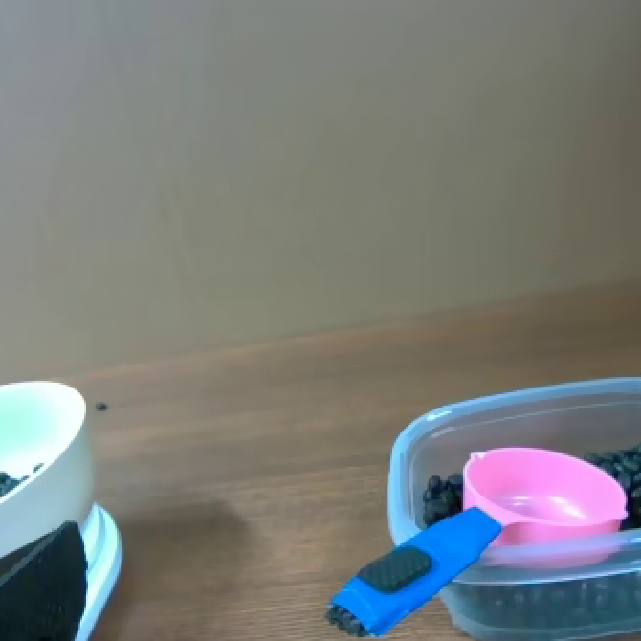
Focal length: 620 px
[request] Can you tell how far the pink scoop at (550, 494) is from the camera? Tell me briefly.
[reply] 0.305 meters.
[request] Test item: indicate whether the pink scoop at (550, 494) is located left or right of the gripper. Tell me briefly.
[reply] It's right for the pink scoop at (550, 494).
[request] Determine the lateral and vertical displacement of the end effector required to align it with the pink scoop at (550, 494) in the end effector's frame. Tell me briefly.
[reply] Move 0.079 meters to the right and 0.126 meters down.
